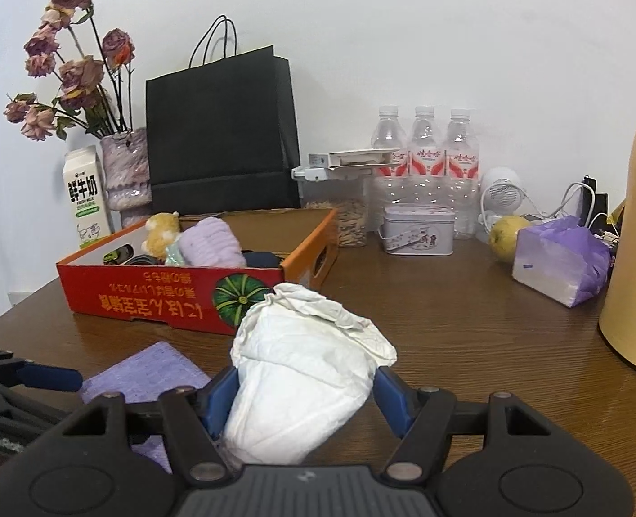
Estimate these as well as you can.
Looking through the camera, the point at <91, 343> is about 11.4in away.
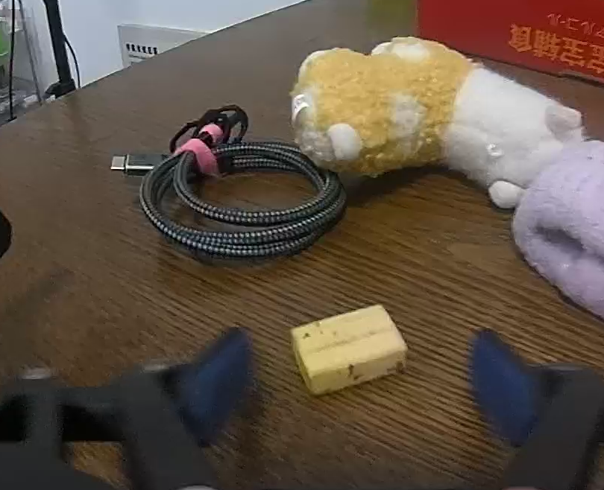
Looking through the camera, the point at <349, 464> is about 5.7in away.
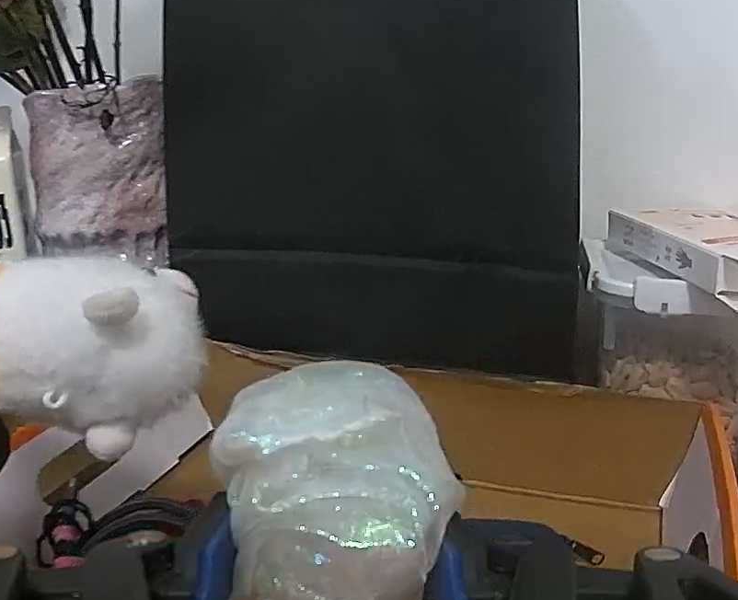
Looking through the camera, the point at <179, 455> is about 15.9in away.
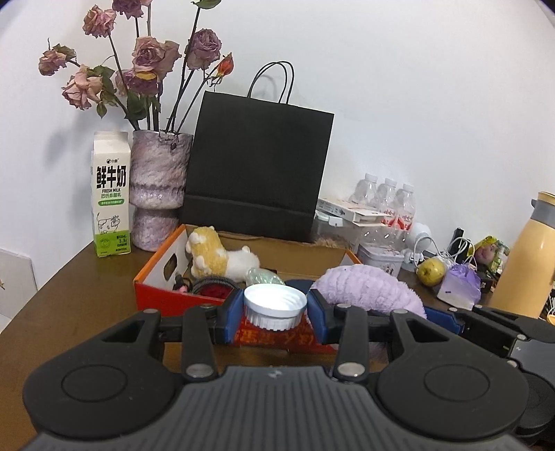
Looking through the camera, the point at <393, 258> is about 21.3in away.
